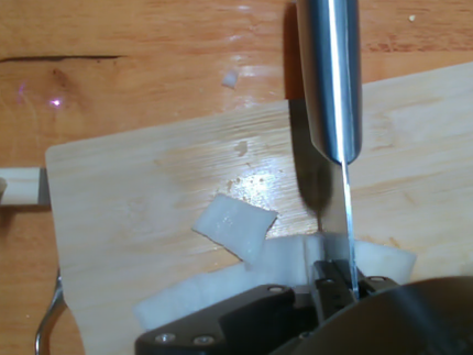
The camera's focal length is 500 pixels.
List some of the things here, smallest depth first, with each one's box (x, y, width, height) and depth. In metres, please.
white food slice: [133, 263, 125, 68]; 0.250 m
white food slice: [304, 234, 20, 48]; 0.252 m
white food slice: [246, 235, 62, 51]; 0.253 m
white food slice: [355, 241, 62, 44]; 0.253 m
white food slice: [193, 195, 84, 69]; 0.256 m
metal wire handle: [35, 269, 32, 86]; 0.263 m
white food slice: [221, 69, 18, 20]; 0.284 m

